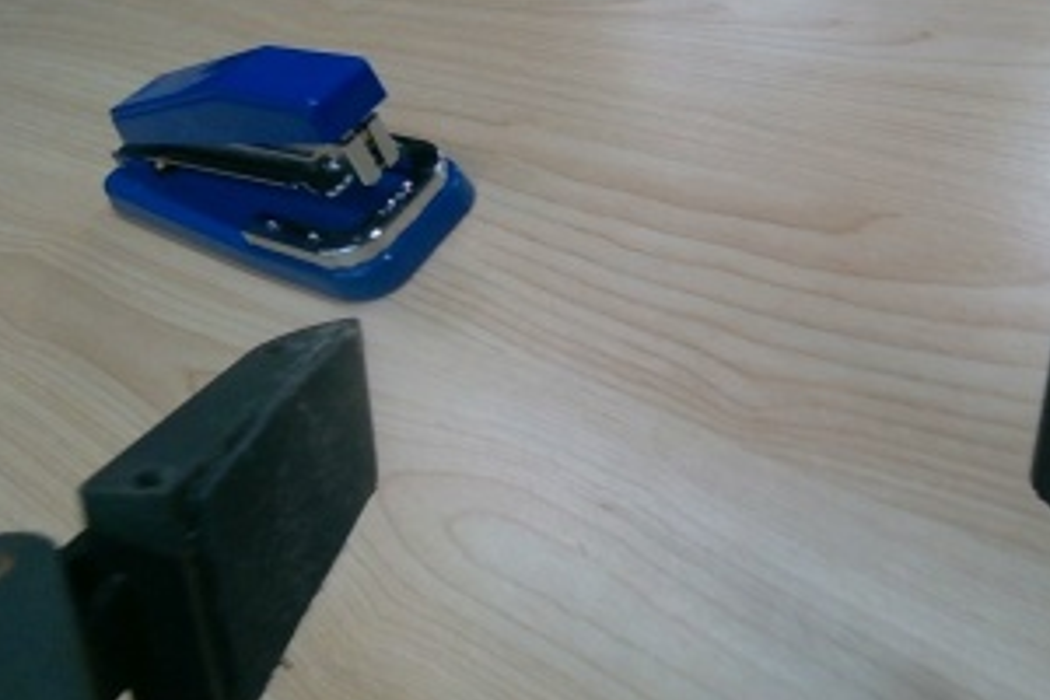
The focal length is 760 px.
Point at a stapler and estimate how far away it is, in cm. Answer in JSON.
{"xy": [264, 169], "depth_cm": 22.9}
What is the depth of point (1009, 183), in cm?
21.4
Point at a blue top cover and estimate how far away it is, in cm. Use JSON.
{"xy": [274, 96], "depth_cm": 20.2}
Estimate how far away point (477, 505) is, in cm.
17.2
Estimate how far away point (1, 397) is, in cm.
21.8
